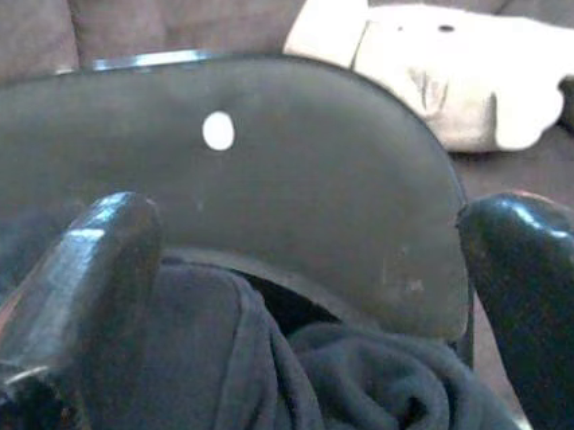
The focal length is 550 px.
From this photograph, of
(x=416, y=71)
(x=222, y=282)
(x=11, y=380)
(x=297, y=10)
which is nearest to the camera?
(x=11, y=380)

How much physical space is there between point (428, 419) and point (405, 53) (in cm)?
57.2

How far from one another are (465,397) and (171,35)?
792 mm

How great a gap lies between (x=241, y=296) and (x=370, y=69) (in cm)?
57.4

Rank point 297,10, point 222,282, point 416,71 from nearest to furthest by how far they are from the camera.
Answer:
point 222,282, point 416,71, point 297,10

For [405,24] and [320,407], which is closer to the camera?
[320,407]

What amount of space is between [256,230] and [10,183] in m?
0.17

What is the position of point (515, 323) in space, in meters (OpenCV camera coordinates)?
(0.035, 0.017, 0.088)

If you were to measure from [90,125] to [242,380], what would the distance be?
0.24m

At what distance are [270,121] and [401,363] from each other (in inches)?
7.48

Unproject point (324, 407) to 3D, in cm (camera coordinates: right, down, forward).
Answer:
(1.5, 7.7, 21.8)

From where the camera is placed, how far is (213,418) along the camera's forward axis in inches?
6.67

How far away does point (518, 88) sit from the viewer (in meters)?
0.66

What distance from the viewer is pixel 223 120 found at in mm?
357

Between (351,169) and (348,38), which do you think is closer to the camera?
(351,169)

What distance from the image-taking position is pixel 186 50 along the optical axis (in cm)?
87.7

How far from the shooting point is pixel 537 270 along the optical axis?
0.266 ft

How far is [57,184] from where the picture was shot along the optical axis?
355 mm

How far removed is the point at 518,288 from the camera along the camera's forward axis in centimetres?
8.6

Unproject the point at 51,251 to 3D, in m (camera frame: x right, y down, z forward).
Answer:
(-0.032, 0.005, 0.070)

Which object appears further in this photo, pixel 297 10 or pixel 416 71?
pixel 297 10

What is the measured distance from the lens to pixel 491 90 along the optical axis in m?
0.66

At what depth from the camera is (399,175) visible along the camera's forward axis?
374mm
